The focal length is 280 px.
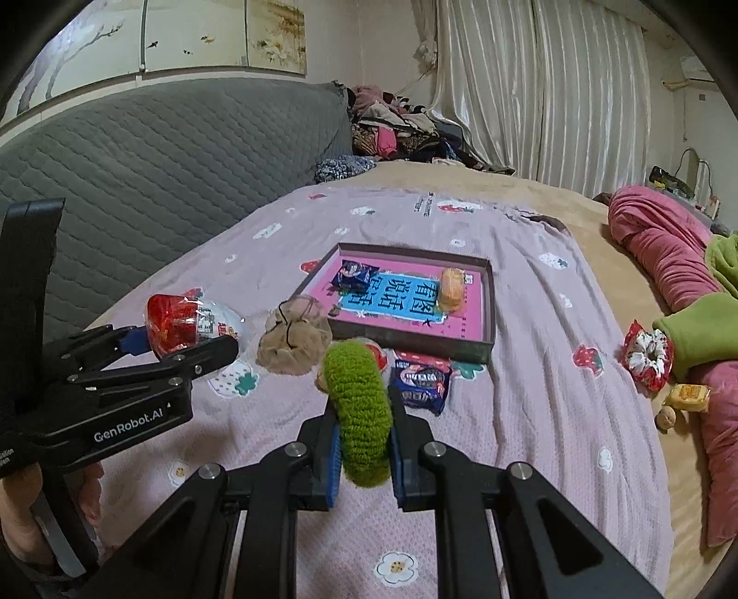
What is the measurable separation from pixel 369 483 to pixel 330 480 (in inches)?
1.25

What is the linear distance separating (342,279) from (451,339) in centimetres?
22.1

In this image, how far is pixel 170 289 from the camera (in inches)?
19.82

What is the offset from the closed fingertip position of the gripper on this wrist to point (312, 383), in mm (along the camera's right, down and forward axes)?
(-66, 38, 205)

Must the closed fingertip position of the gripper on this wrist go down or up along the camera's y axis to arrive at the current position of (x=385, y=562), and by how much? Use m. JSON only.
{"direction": "down", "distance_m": 0.159}

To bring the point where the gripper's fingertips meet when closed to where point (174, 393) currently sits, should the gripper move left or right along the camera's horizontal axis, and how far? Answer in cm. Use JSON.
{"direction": "left", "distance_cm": 8.3}

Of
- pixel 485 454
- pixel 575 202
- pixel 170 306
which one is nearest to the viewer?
pixel 170 306

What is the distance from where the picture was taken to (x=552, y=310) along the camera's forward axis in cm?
40.3

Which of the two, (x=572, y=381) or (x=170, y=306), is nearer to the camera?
(x=170, y=306)

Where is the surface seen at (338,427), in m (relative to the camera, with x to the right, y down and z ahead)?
(-0.009, 0.035, 0.089)

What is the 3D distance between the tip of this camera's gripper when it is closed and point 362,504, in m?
0.148

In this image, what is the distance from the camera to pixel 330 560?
169 mm

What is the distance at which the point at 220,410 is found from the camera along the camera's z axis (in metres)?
0.294

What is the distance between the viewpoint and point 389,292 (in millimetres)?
470

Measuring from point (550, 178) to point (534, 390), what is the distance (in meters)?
2.652

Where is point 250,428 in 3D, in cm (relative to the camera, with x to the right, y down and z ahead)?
(-12.7, 11.7, 27.8)

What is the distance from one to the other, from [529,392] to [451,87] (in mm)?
2650

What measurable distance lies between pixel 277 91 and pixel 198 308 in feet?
4.339

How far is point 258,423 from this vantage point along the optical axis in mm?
285

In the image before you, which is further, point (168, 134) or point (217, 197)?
point (217, 197)

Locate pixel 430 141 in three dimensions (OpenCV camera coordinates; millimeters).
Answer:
(444, -1255, 1646)

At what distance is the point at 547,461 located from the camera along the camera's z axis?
21.7 centimetres

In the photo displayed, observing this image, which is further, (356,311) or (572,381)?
(356,311)

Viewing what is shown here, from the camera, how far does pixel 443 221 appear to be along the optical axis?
662 millimetres

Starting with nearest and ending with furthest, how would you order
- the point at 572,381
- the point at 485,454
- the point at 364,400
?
the point at 364,400 → the point at 485,454 → the point at 572,381

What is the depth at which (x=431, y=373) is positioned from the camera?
0.310m

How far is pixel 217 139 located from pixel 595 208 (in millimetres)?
1636
